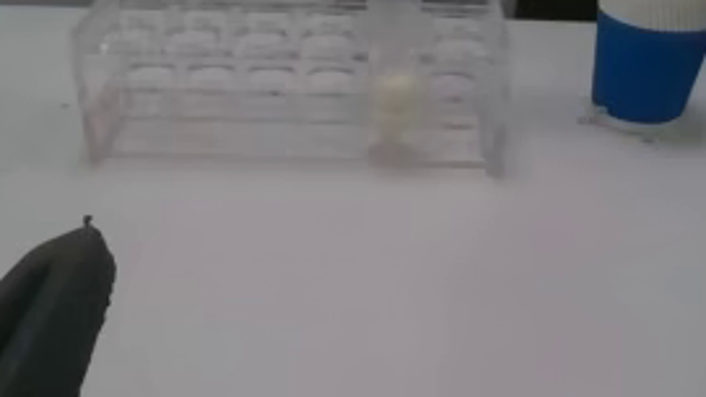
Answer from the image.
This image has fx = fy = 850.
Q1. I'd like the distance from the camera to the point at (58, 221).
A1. The range from the camera to the point at (58, 221) is 44.5 cm.

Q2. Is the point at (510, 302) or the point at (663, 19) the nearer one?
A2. Of the point at (510, 302) and the point at (663, 19), the lower depth value goes to the point at (510, 302).

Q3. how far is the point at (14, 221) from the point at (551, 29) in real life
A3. The distance from the point at (551, 29) to the point at (14, 221) is 43.0 cm.

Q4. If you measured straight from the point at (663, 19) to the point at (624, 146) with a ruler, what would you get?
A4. The estimated distance from the point at (624, 146) to the point at (663, 19) is 7.6 cm.

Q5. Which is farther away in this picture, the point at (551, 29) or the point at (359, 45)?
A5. Between the point at (359, 45) and the point at (551, 29), the one that lies farther from the camera is the point at (551, 29).

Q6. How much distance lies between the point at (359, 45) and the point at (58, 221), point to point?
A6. Measured point to point, the point at (359, 45) and the point at (58, 221) are 19.8 cm apart.

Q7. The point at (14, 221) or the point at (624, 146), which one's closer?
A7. The point at (624, 146) and the point at (14, 221) differ in depth, and the closer of them is the point at (14, 221).

